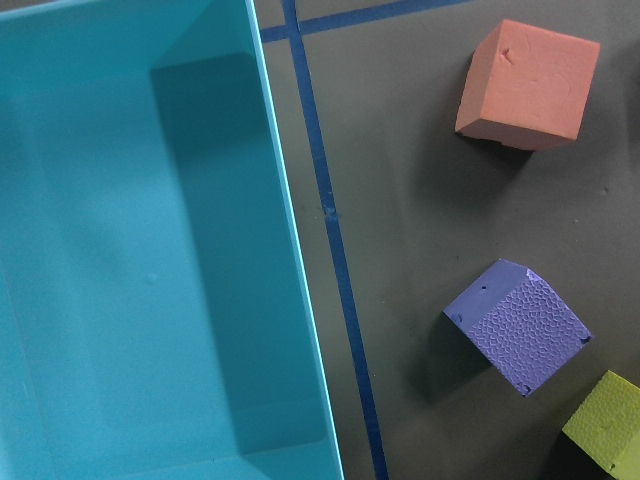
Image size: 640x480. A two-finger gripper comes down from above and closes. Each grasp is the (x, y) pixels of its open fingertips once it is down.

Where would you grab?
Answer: [[458, 82], [560, 152]]

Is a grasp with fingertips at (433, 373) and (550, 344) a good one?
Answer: No

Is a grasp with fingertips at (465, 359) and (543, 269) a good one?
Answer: Yes

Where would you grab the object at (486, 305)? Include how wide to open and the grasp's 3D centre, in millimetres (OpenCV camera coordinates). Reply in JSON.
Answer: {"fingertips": [[449, 338], [571, 306]], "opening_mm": 88, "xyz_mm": [133, 56, 327]}

